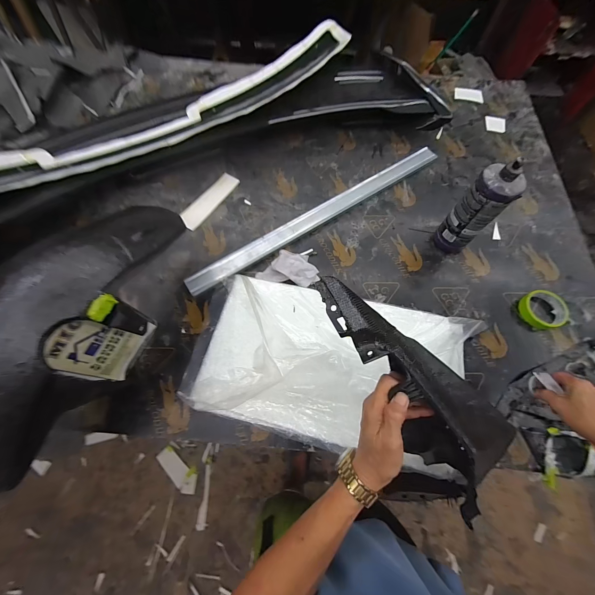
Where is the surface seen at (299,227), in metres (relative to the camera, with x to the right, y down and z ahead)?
(0.005, -0.182, 0.693)

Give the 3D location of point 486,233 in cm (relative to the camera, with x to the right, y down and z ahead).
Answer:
(50.2, -16.9, 71.1)

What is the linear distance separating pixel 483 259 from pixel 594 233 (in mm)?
1916

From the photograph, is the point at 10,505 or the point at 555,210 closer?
the point at 555,210

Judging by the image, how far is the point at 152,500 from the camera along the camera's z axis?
115.1 cm

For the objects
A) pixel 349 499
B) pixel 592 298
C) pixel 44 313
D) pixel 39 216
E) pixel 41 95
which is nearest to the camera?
pixel 349 499

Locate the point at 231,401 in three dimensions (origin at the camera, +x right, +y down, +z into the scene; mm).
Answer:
(-126, 199, 511)

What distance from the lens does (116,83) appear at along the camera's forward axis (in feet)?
2.940

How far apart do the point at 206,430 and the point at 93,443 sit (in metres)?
1.089

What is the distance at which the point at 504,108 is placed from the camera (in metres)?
0.889

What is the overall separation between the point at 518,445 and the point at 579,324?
0.325 meters

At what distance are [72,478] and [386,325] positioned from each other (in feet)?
5.206

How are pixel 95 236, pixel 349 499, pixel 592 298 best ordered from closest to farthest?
pixel 349 499 < pixel 95 236 < pixel 592 298

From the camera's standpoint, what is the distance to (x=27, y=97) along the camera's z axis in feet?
2.757

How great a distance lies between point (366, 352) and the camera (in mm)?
294

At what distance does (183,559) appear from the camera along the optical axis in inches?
42.79

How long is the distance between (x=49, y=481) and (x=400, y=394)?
1614 millimetres

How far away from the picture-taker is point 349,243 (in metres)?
0.697

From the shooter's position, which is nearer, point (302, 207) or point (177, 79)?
point (302, 207)

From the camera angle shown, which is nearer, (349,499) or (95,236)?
(349,499)

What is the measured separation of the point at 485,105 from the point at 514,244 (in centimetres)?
54.1

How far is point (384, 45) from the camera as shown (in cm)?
159.9

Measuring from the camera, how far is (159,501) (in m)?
1.150
